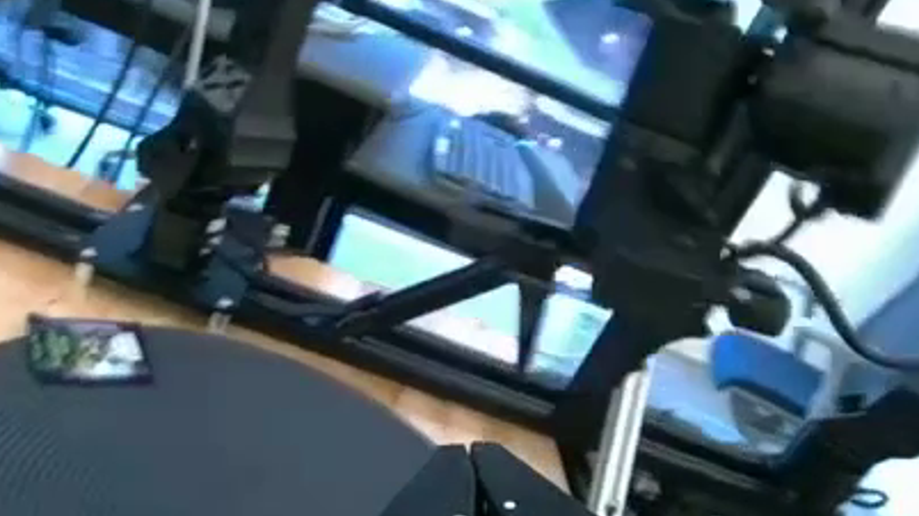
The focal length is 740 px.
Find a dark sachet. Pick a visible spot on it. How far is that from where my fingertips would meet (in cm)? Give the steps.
Where the fingertips would meet: at (447, 481), depth: about 11.0 cm
Dark sachet: at (88, 350), depth: about 48.4 cm
Forward = object depth - fingertip depth = 48.4 - 11.0 = 37.4 cm
Right of the fingertips: about -20.1 cm
Down from the fingertips: about -2.0 cm
Distance = sqrt(forward^2 + right^2 + down^2) = sqrt(37.4^2 + (-20.1)^2 + (-2.0)^2) = 42.5 cm
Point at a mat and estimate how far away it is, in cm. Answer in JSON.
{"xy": [99, 503], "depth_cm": 38.6}
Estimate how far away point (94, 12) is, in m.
0.892
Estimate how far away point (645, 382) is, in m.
0.591
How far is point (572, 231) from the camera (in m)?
0.379
